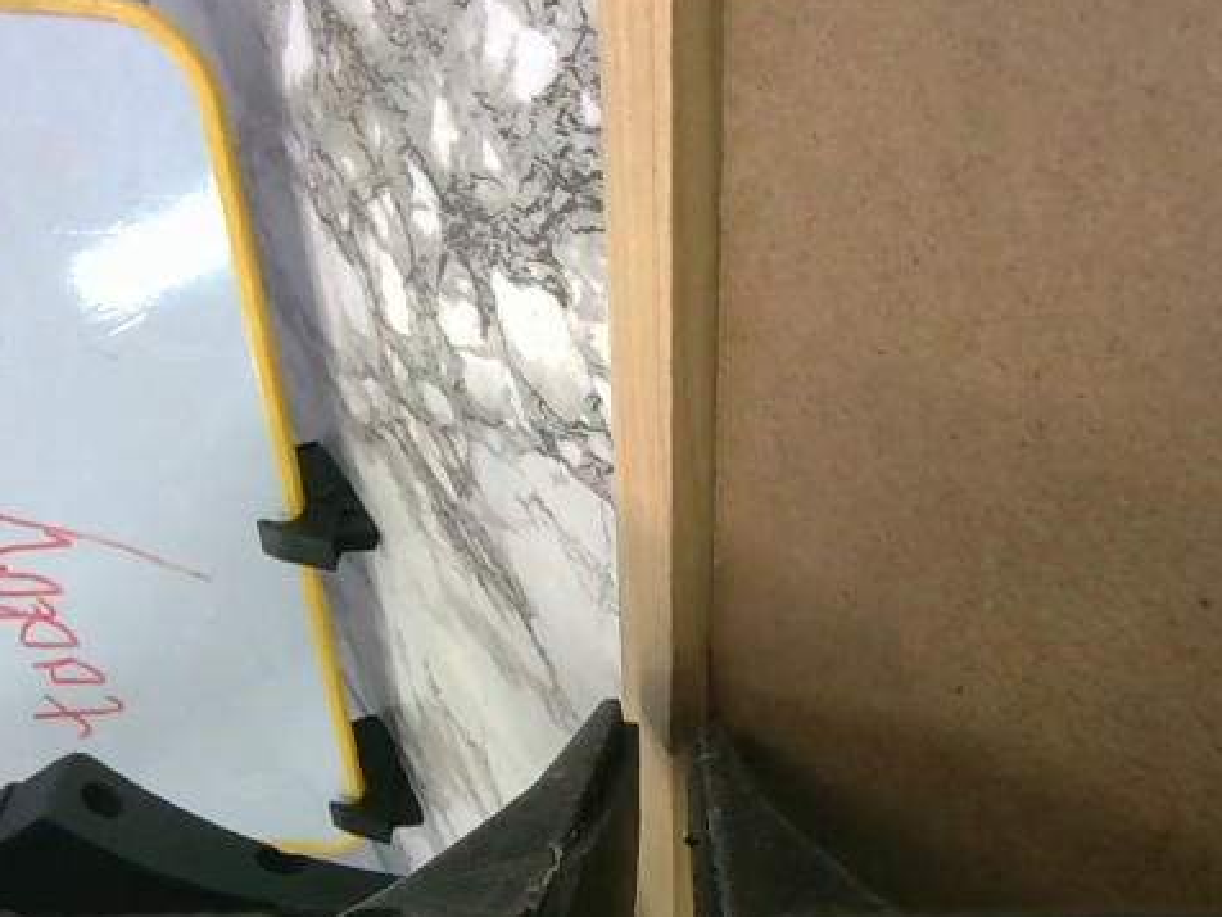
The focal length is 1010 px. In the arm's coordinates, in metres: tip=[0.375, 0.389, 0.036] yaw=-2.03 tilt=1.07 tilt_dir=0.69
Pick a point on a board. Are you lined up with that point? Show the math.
Board: at (86, 448)
Going straight down, the gripper lands at: (741, 714)
Gap right in the picture ≈ -0.293 m
Gap up in the picture ≈ -0.027 m, after correcting for the viewing angle (in raw pixels, the point is above the landing spot)
Picture right, in the arm's axes = (cos(yaw), sin(yaw)) = (cos(-2.03), sin(-2.03)) = (-0.443, -0.896)
Picture up, in the arm's axes = (-sin(yaw), cos(yaw)) = (0.896, -0.443)
Move = gap right × picture right + gap up × picture up = -0.293 × (-0.443, -0.896) + (-0.027) × (0.896, -0.443) = (0.106, 0.274) m
Goal = tip + move = (0.375, 0.389) + (0.106, 0.274) = (0.481, 0.663) m
Length of the move = √(0.106² + 0.274²) = 0.294 m
Lined up (within 0.02 m)? 0.294 ≥ 0.02, so no
